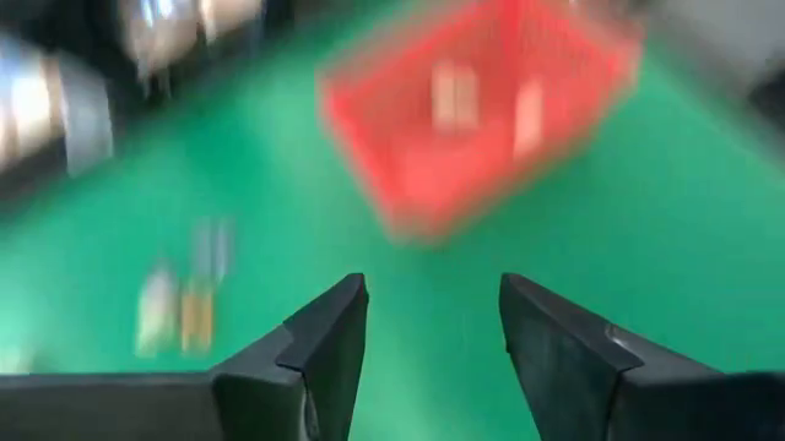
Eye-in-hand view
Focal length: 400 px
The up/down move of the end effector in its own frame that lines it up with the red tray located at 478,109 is four centimetres up.
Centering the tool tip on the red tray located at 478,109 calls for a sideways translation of four centimetres right.
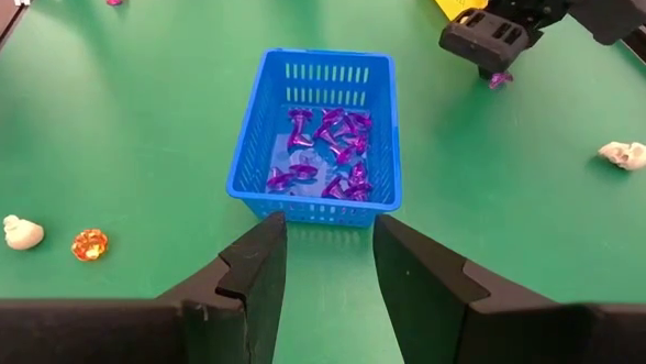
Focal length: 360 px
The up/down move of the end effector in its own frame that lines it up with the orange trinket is nine centimetres down.
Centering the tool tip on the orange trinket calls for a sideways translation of sixteen centimetres left.
